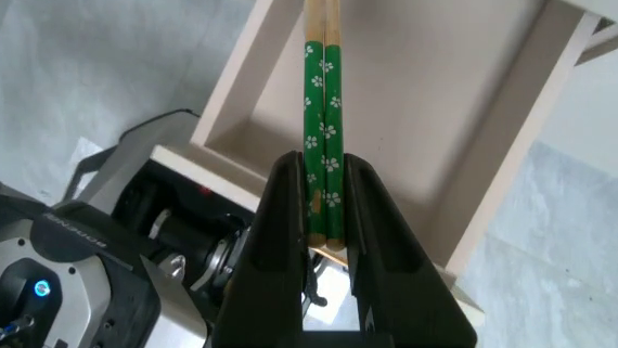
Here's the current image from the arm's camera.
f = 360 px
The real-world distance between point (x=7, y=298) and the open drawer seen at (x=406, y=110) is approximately 53.7 cm.
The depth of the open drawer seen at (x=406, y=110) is 55.8 cm.
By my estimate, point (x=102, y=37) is 101.7 cm from the camera.
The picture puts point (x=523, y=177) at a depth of 92.2 cm.
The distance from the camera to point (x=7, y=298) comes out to 31.1 cm.
